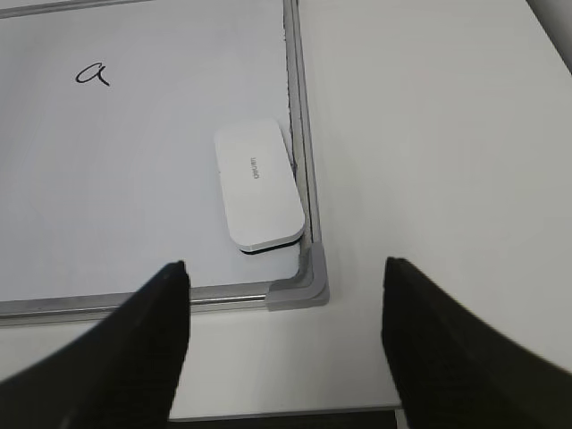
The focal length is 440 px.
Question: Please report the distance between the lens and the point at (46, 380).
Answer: Maybe 6.7 cm.

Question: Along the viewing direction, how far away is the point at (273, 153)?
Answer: I'd say 39.8 cm.

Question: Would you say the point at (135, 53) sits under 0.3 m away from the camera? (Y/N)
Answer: N

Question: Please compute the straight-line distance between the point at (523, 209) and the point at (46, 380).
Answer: My estimate is 38.0 cm.

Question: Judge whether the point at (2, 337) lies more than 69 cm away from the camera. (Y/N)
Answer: N

